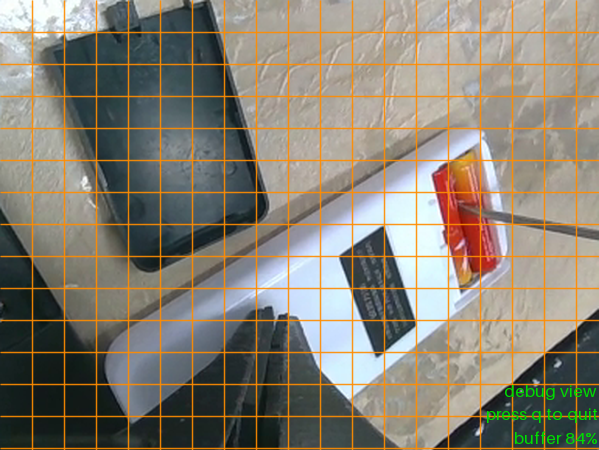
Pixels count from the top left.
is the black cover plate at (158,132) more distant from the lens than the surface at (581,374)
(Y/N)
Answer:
N
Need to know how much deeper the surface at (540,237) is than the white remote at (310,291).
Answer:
2.9 in
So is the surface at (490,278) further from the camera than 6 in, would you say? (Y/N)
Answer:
Y
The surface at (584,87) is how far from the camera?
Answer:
9.0 in
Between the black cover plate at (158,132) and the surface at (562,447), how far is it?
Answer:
9.2 in
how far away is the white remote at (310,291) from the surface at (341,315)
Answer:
0.5 in
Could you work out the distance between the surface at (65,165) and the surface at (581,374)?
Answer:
9.2 in
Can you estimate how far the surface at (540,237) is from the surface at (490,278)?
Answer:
1.7 in
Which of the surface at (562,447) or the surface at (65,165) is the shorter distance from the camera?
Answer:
The surface at (65,165)
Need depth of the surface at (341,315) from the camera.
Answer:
6.7 in
